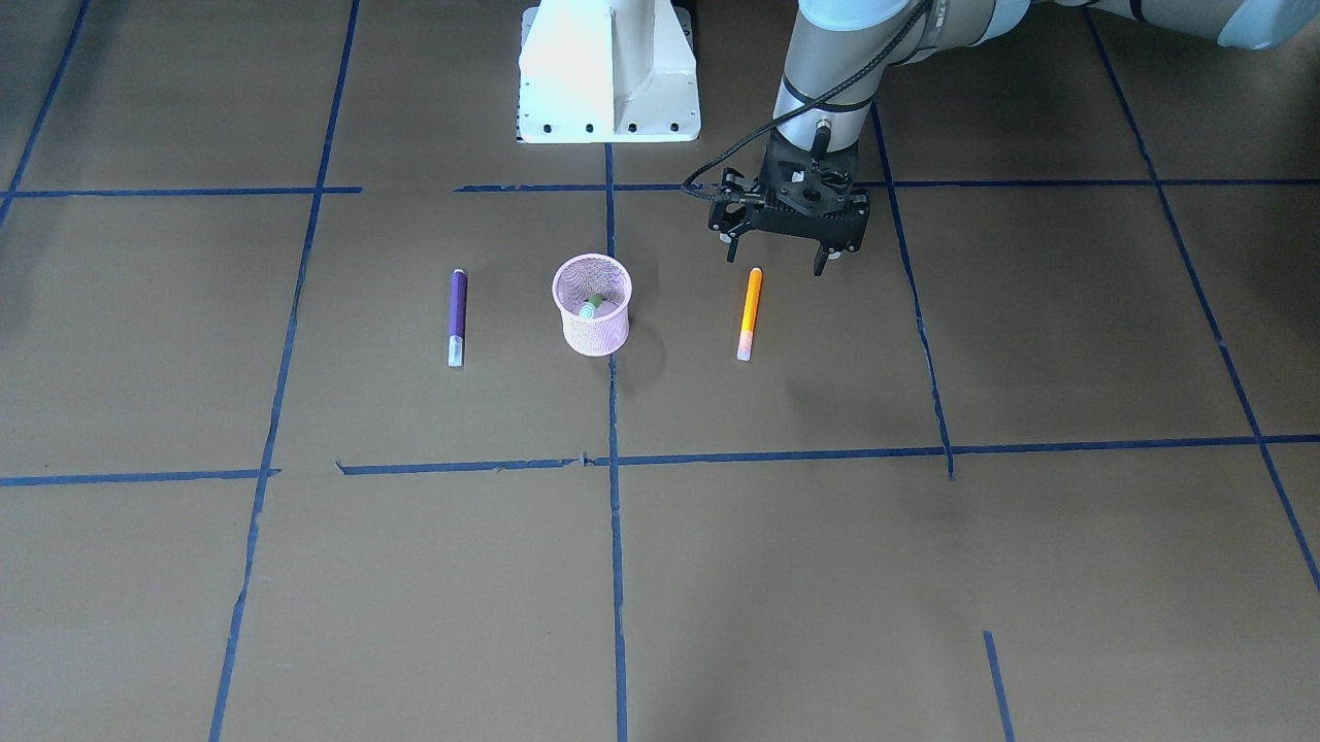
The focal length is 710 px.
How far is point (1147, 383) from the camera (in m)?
0.912
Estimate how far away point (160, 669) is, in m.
0.725
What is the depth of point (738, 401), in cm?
87.5
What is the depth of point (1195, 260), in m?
0.996
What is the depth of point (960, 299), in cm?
95.0
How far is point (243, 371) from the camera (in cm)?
85.8
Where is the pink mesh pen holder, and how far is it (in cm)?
(593, 291), 90.1 cm
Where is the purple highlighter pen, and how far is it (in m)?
(458, 304), 0.901 m
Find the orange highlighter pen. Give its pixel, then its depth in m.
(754, 293), 0.927 m
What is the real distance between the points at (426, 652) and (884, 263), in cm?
73.9
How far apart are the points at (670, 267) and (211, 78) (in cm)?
74.3
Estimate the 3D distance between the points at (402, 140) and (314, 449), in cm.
46.4
